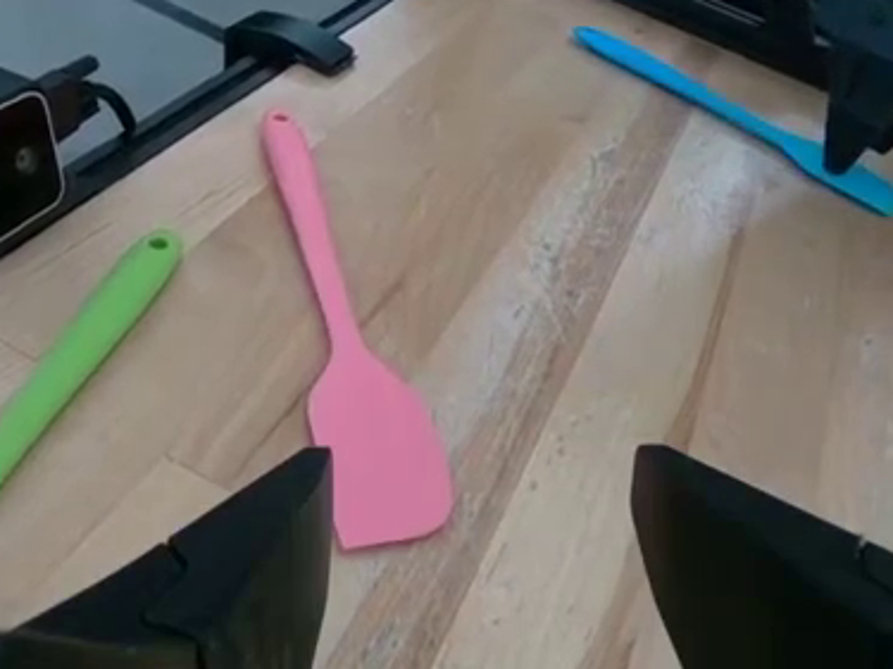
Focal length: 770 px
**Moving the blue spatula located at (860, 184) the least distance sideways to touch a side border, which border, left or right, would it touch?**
Right

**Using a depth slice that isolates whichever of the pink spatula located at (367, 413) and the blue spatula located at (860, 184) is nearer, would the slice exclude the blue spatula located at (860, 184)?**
Yes

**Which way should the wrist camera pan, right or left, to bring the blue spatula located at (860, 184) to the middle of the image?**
Right

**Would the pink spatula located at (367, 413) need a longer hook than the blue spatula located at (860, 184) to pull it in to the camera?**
No

